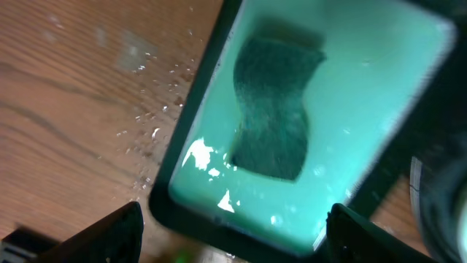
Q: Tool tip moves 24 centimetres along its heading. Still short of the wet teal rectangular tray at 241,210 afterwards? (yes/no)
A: No.
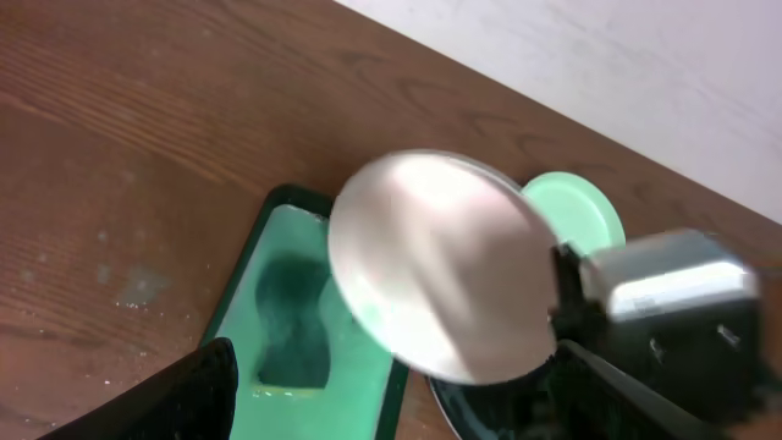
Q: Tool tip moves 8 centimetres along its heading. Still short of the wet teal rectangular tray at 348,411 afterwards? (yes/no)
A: Yes.
